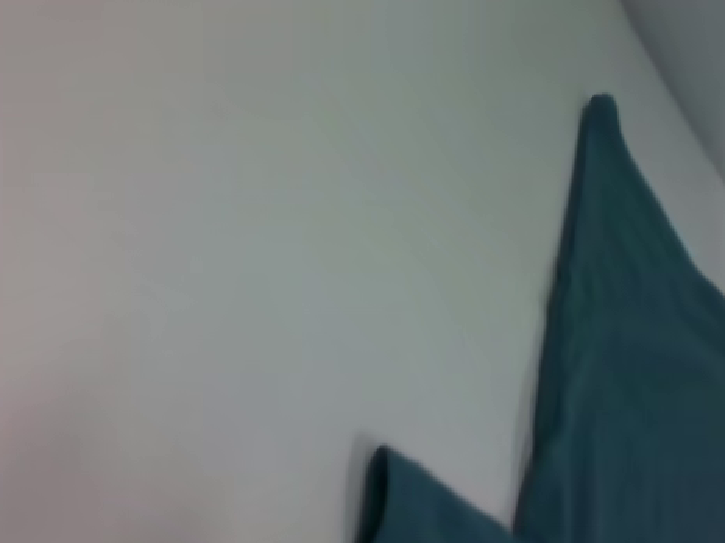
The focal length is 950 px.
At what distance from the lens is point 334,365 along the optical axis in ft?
0.895

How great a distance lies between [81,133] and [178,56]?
0.179 feet

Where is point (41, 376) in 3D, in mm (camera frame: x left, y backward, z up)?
(63, -190, -21)

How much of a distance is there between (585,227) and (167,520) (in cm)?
35.8

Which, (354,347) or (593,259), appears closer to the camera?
(354,347)

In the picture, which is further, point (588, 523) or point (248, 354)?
point (588, 523)

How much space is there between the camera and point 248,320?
0.249 meters

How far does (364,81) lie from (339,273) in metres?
0.103

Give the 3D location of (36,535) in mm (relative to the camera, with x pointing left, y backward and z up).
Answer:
(58, -175, -47)

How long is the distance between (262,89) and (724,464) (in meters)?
0.384

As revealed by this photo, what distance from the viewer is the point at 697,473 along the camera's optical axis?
19.76 inches

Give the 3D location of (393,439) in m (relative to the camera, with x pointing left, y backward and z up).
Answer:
(-0.009, -0.282, -0.050)

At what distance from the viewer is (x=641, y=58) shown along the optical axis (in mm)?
876

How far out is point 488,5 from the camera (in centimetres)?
54.1

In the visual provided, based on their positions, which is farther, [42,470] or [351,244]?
[351,244]

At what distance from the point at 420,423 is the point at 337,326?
0.043m

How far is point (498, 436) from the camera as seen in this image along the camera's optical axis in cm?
33.8

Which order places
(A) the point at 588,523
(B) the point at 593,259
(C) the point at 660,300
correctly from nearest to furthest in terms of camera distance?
1. (A) the point at 588,523
2. (B) the point at 593,259
3. (C) the point at 660,300

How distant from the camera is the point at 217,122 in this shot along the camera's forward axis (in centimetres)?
27.4

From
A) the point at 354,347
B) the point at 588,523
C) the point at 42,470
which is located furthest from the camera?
the point at 588,523

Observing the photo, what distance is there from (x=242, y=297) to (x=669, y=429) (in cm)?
31.9

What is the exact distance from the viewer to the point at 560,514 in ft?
1.119

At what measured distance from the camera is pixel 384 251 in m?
0.324
